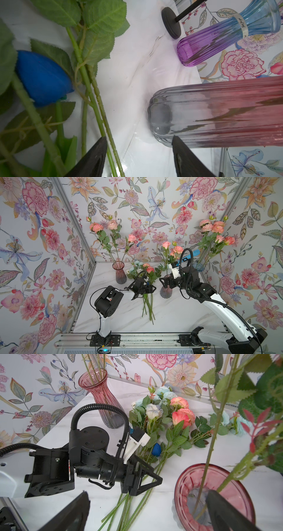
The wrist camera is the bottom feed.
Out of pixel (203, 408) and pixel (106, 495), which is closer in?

Pixel (106, 495) is nearer the lens.

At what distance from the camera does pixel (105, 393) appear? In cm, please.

Somewhere near 42.2 cm.

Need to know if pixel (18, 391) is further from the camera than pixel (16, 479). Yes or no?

Yes.

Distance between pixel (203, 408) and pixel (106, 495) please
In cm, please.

Somewhere around 49.6 cm.

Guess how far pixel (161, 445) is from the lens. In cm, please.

It's roughly 44.5 cm from the lens.

